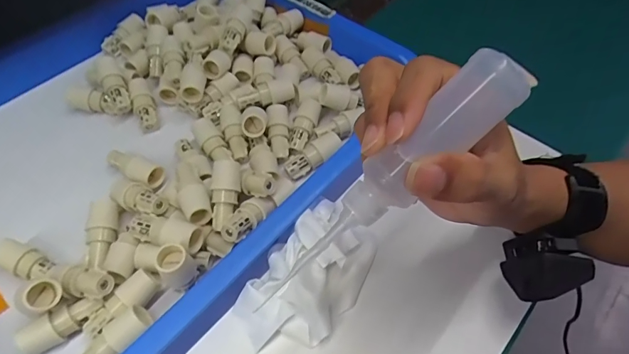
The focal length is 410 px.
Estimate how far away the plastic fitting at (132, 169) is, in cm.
35.3
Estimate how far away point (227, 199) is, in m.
0.301
